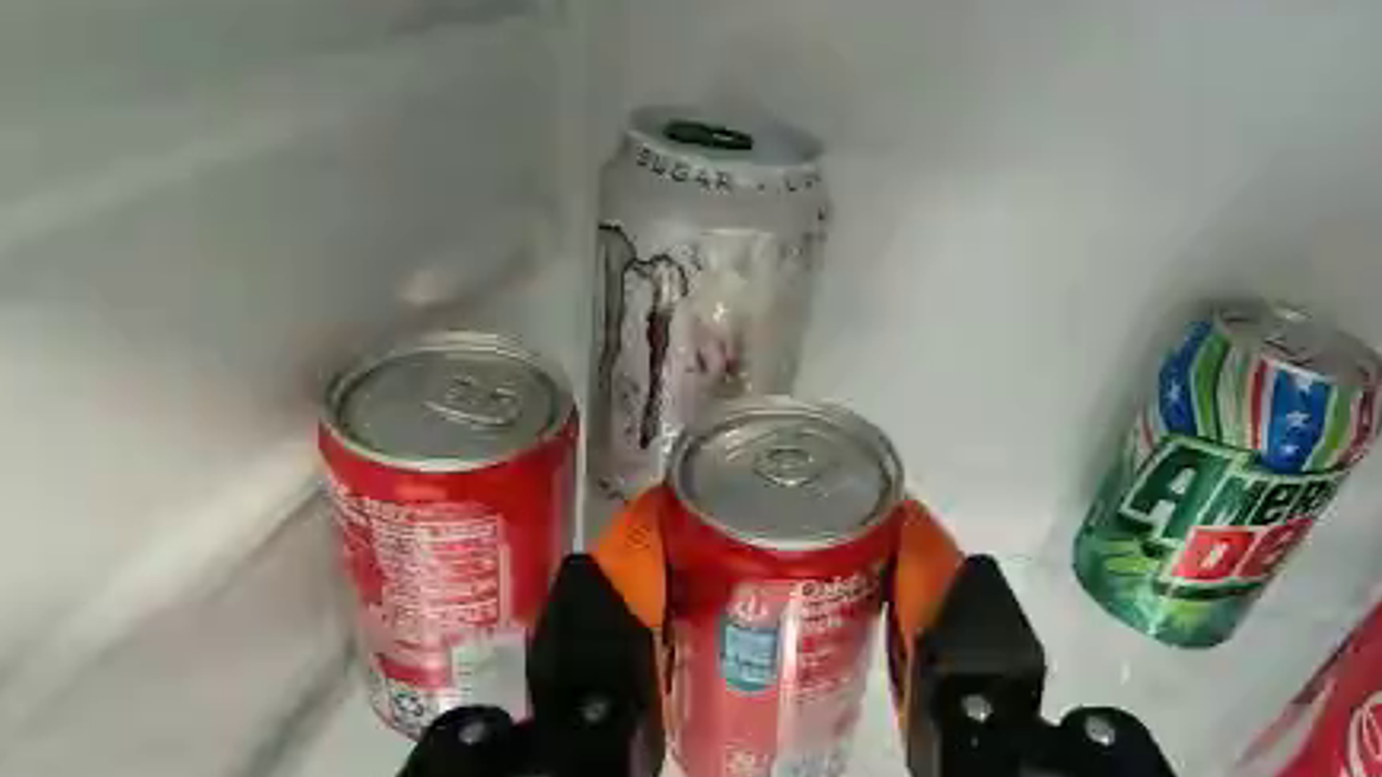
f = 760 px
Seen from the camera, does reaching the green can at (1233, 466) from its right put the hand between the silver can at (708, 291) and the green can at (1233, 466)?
No.
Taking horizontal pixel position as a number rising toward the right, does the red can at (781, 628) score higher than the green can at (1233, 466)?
No.
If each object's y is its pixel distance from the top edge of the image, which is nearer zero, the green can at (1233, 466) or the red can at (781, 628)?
The green can.
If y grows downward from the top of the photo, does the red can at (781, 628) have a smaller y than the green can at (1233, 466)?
No.
